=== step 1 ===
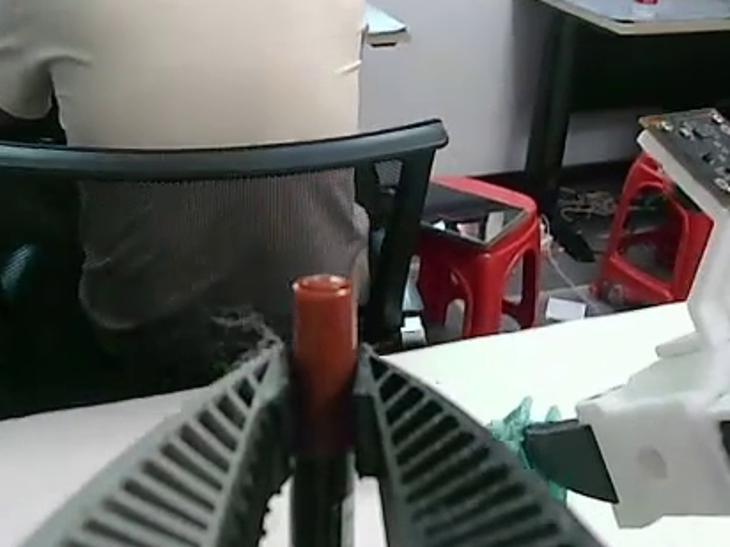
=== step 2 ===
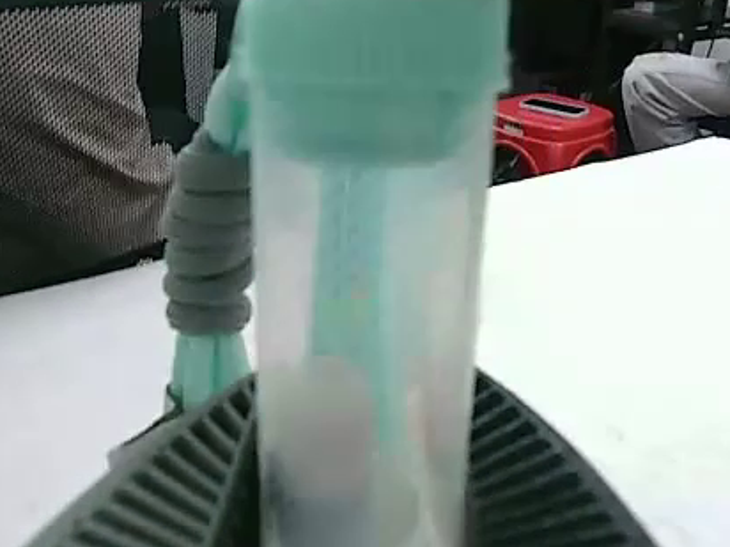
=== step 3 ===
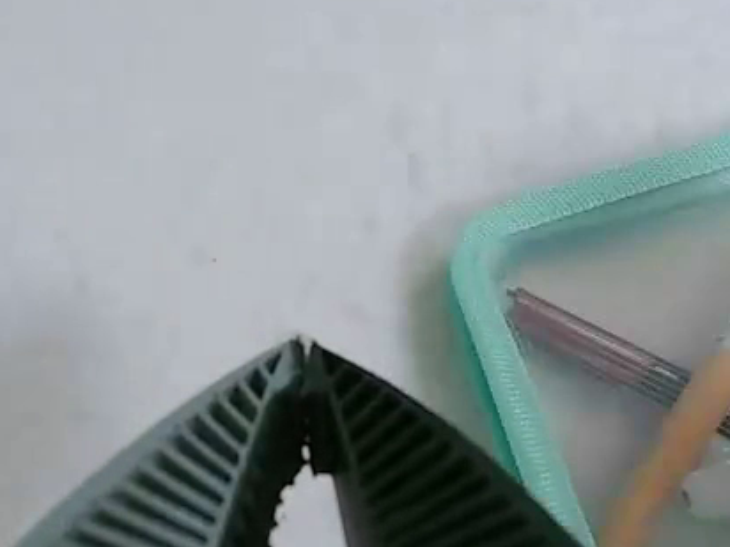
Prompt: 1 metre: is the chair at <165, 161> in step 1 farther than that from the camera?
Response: No

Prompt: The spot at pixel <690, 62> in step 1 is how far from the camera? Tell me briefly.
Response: 2.64 metres or so.

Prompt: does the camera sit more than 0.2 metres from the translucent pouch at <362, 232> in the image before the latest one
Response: No

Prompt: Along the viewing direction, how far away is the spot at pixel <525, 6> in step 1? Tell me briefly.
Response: Roughly 2.54 metres.

